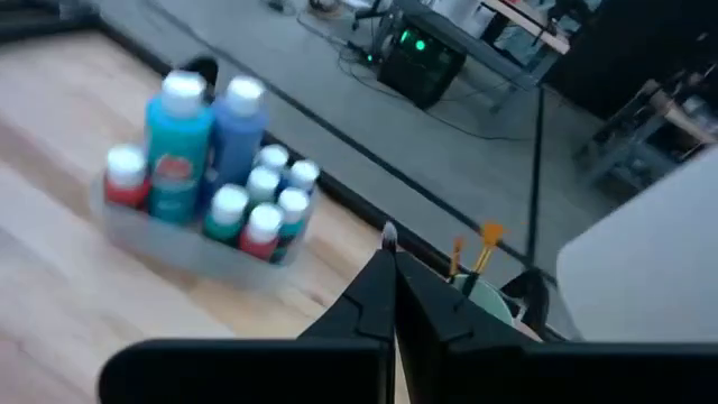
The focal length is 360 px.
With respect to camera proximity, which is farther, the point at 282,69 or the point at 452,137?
the point at 452,137

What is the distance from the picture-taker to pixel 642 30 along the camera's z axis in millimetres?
2925

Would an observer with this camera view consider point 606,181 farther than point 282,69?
Yes

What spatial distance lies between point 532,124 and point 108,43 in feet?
12.15

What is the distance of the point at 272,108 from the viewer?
6.622 ft

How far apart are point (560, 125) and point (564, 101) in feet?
0.77

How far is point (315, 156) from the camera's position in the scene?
1.89 meters

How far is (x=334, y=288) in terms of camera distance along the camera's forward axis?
1.370ft

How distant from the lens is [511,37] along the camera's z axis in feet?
9.29

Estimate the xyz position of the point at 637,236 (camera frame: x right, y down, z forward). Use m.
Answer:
(0.206, 0.024, 0.267)

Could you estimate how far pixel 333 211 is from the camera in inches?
19.60

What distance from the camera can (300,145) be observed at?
6.236 feet

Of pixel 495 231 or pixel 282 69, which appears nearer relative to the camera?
pixel 495 231

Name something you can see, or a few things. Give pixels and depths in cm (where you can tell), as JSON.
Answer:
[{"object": "bottles", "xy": [213, 168], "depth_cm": 34.4}, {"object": "brush", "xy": [388, 235]}]

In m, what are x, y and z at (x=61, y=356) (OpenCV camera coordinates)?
(-0.224, 0.114, 0.272)

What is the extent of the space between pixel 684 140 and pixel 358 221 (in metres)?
3.41

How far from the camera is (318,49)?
106.90 inches

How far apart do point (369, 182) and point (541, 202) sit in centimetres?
144.0
